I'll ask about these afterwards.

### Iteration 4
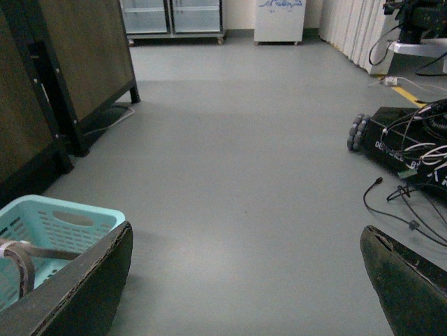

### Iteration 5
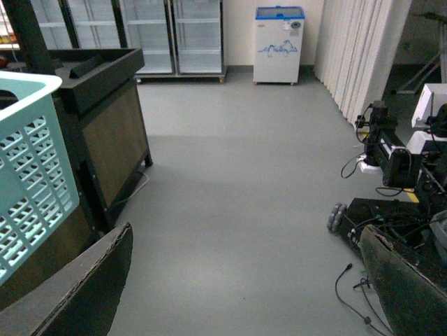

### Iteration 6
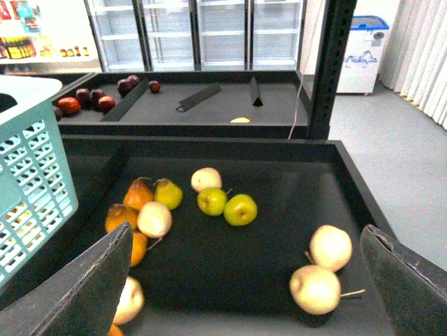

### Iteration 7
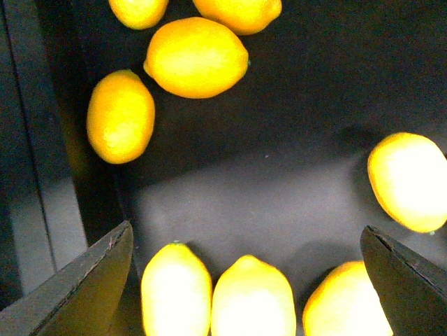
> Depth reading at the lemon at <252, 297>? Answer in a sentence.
The camera sees the lemon at <252, 297> at a depth of 19.0 centimeters.
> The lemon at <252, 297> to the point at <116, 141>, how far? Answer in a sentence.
distance from the lemon at <252, 297> to the point at <116, 141> is roughly 15.8 centimeters
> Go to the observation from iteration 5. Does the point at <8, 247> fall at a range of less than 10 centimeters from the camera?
Nope
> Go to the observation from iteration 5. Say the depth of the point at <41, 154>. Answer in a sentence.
The distance between the lens and the point at <41, 154> is 31.9 centimeters.
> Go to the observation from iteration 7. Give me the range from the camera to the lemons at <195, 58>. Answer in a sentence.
The image puts the lemons at <195, 58> at a depth of 22.2 centimeters.
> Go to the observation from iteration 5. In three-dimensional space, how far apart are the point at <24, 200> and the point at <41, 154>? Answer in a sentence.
A string stretched from the point at <24, 200> to the point at <41, 154> would measure 5.4 centimeters.
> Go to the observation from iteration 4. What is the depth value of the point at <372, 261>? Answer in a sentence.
Seen from the camera, the point at <372, 261> lies at a depth of 9.2 centimeters.
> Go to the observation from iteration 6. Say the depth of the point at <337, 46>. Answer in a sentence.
Seen from the camera, the point at <337, 46> lies at a depth of 73.0 centimeters.
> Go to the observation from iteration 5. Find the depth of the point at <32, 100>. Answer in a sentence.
The range from the camera to the point at <32, 100> is 30.4 centimeters.
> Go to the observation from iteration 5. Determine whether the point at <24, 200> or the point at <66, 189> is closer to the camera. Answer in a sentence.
Between the point at <24, 200> and the point at <66, 189>, the one that comes first in depth is the point at <24, 200>.
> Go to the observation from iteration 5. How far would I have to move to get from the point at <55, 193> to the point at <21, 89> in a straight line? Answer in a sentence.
The Euclidean distance from the point at <55, 193> to the point at <21, 89> measures 14.1 centimeters.
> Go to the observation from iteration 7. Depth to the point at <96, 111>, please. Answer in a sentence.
The image puts the point at <96, 111> at a depth of 22.9 centimeters.
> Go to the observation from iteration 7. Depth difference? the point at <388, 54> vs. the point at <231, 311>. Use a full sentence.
The depth of the point at <388, 54> minus the depth of the point at <231, 311> comes out to 8.6 centimeters.
